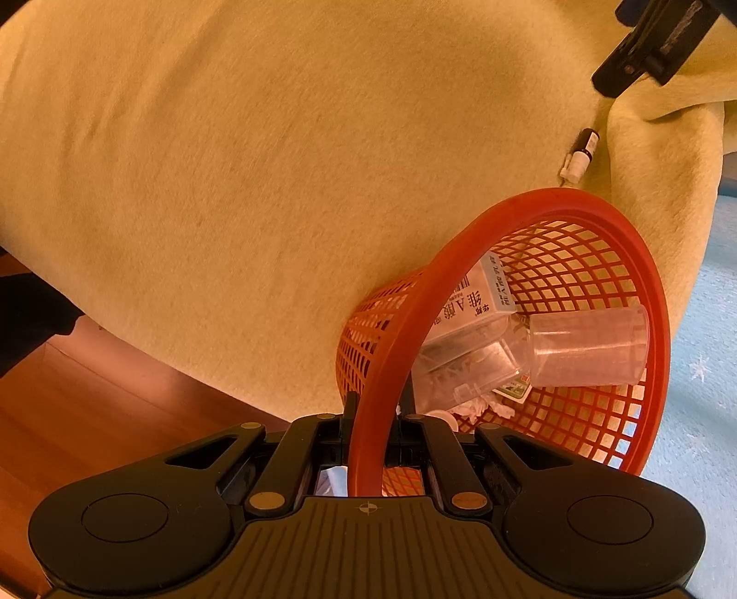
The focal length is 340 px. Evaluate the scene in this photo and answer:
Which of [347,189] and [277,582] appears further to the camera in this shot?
[347,189]

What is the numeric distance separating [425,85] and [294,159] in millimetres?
138

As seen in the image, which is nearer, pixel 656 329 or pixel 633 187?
pixel 656 329

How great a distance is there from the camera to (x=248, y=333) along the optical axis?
258mm

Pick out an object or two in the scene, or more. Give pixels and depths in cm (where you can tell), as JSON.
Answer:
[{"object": "red basket", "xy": [544, 203], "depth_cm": 10.4}, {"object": "clear cup", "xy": [587, 348]}]

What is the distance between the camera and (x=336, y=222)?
26.5cm

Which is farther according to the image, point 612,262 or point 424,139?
point 424,139

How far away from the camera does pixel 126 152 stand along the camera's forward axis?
20.1 cm

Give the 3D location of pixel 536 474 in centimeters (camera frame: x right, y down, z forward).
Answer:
(3.4, 3.2, 6.1)

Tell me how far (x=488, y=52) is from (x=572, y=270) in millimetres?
246

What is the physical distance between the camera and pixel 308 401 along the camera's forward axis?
0.28 meters

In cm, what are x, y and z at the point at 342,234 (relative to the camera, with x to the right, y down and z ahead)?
(-2.5, -6.8, 26.7)

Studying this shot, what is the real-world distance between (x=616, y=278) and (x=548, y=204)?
9.4cm

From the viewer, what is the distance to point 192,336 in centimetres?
25.2

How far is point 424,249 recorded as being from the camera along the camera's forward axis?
0.27m

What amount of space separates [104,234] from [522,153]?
372 mm

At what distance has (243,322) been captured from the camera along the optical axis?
256 mm

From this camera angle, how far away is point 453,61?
0.825 feet
